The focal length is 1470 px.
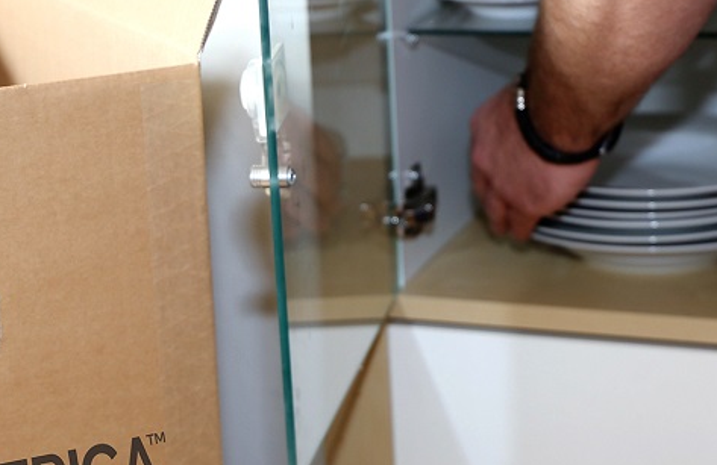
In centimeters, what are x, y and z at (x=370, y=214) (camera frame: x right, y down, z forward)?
(1, -2, 125)

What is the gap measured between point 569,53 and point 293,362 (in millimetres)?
406

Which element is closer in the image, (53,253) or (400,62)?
(53,253)

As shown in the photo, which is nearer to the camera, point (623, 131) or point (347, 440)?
point (347, 440)

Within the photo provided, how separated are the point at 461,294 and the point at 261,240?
21 cm

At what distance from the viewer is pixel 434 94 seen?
4.78 feet

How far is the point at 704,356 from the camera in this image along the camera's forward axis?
4.11 feet

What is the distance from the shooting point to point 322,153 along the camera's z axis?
1.08m

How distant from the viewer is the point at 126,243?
31.3 inches

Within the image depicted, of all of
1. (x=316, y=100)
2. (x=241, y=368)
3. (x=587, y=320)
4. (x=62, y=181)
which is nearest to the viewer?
(x=62, y=181)

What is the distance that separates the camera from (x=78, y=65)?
39.3 inches

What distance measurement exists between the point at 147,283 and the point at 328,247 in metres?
0.29

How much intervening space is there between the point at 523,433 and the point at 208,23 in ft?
2.07

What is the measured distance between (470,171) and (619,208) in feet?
0.75

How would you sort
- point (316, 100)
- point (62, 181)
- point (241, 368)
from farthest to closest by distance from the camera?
point (241, 368) > point (316, 100) > point (62, 181)

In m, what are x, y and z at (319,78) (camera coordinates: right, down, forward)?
(-0.03, -0.11, 1.07)

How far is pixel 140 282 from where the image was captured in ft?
2.63

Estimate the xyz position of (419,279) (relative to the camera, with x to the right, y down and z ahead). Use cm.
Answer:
(6, 4, 139)

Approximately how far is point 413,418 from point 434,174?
0.25 metres

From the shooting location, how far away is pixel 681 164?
1.55m

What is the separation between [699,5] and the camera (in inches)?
42.5

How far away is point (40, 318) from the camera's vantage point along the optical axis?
0.77 meters

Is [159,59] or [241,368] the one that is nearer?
[159,59]
